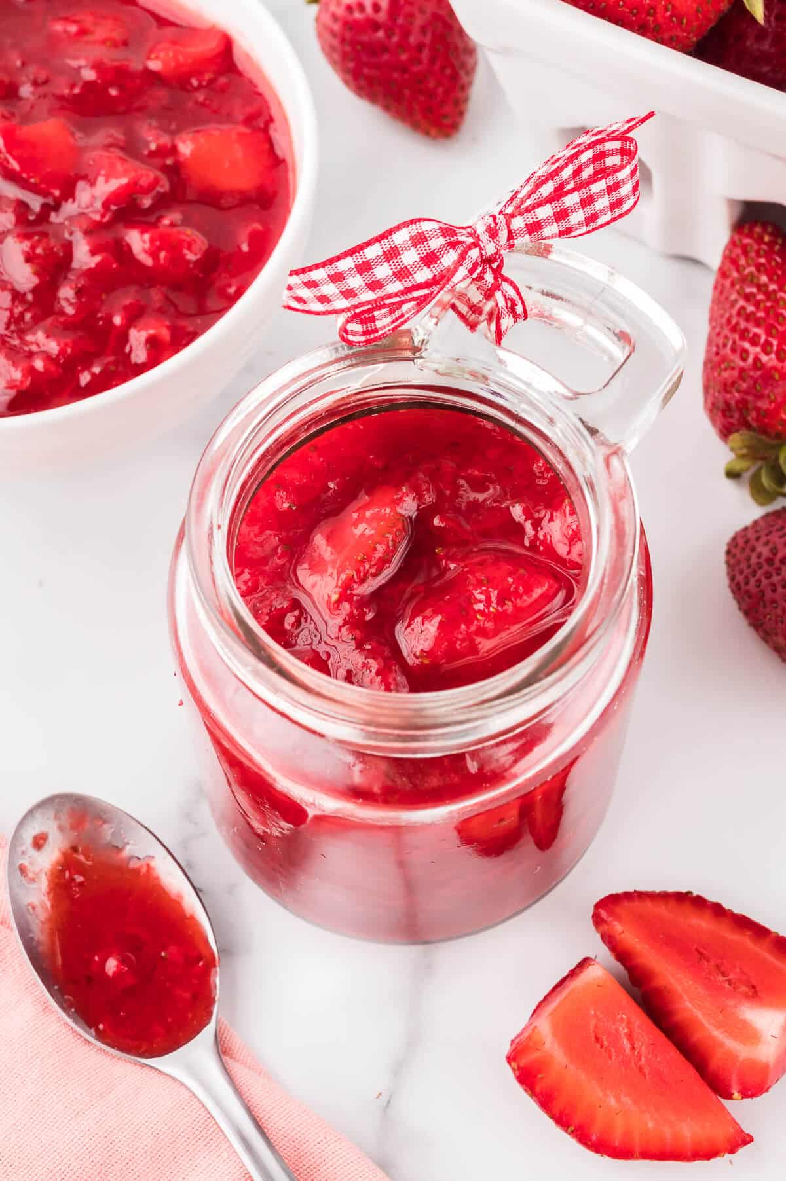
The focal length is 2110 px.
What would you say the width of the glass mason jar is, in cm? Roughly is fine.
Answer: 8
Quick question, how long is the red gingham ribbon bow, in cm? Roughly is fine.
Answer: 6
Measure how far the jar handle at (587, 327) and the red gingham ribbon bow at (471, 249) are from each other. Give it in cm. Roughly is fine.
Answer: 3
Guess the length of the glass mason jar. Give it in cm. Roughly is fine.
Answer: 12
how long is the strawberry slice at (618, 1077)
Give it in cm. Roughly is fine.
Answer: 4
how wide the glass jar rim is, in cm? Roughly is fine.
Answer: 7
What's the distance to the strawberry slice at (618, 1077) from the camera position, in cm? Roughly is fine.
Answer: 37
